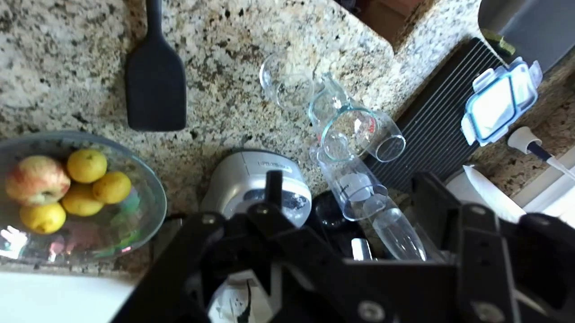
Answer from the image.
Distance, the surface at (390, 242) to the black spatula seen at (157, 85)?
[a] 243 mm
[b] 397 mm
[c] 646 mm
c

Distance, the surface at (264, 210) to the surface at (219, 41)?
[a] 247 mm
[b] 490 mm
b

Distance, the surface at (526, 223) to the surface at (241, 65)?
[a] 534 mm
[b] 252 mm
a

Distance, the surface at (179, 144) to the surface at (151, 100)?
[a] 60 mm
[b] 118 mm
b

